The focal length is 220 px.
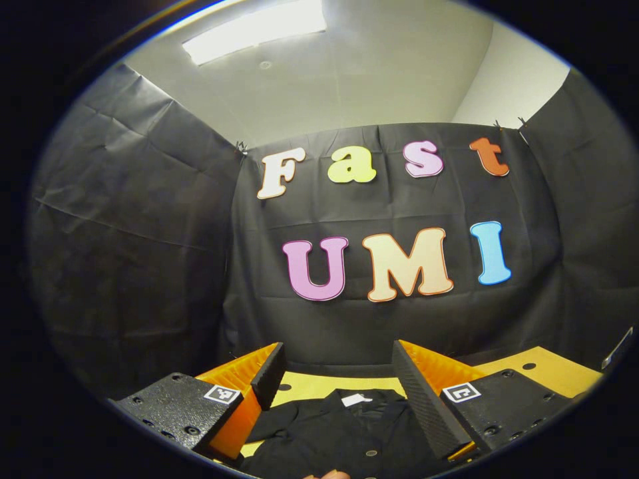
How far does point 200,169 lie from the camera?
2.816 ft

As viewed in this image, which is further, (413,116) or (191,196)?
(413,116)

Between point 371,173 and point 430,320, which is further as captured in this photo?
point 371,173

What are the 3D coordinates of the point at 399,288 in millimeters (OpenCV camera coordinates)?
(291, 205, 714)

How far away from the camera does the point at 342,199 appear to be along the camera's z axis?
0.89 meters

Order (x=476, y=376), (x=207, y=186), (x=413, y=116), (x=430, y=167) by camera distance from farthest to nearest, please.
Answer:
1. (x=413, y=116)
2. (x=207, y=186)
3. (x=430, y=167)
4. (x=476, y=376)

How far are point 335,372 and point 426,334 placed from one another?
41.5 centimetres

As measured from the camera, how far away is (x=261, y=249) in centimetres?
99.2

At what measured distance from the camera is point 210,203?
3.073 feet

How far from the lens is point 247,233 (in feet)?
3.49

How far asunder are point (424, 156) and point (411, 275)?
1.968 ft

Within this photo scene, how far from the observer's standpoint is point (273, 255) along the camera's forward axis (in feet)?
3.13

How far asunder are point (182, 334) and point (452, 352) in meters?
1.05

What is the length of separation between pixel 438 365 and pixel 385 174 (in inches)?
34.75

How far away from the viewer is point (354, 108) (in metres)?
1.93

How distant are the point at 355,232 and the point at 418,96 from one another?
6.952ft

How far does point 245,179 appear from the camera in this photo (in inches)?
45.63

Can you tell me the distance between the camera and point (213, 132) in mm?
920

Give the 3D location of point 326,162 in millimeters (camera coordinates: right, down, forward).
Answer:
(28, -429, 975)

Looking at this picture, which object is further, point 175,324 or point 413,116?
point 413,116

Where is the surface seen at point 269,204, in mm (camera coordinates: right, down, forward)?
(-255, -201, 1042)

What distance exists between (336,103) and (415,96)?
0.89 meters

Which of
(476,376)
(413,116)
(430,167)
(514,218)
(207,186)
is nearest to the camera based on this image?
(476,376)
